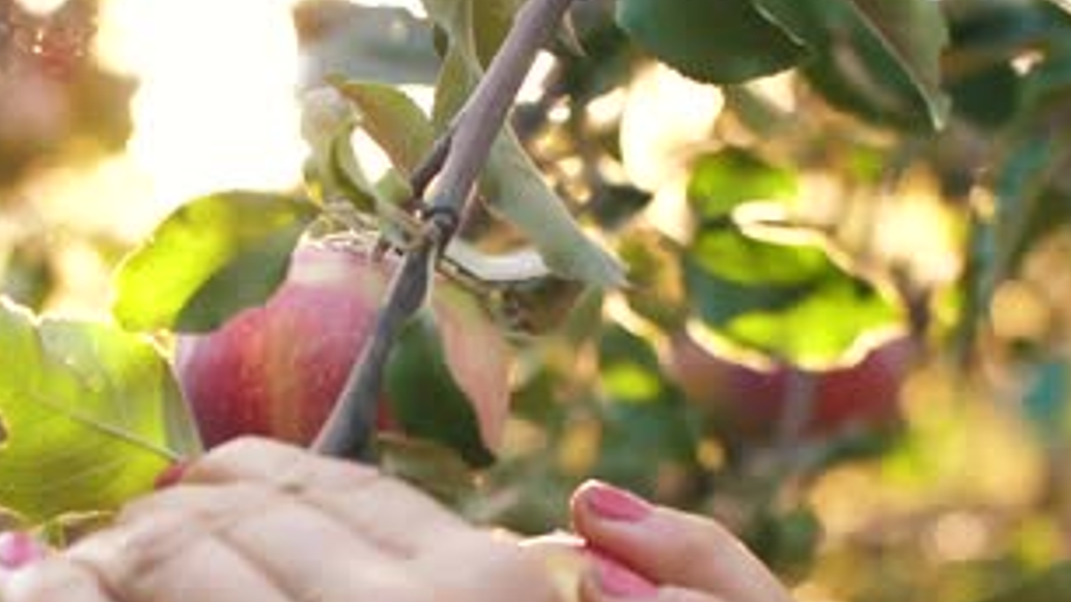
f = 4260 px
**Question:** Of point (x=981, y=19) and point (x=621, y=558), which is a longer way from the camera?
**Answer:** point (x=981, y=19)

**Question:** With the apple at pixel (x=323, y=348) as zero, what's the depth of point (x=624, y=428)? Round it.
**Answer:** 35 centimetres

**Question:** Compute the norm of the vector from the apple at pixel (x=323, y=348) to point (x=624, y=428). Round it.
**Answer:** 36 centimetres

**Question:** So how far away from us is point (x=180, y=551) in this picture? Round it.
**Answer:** 80 centimetres

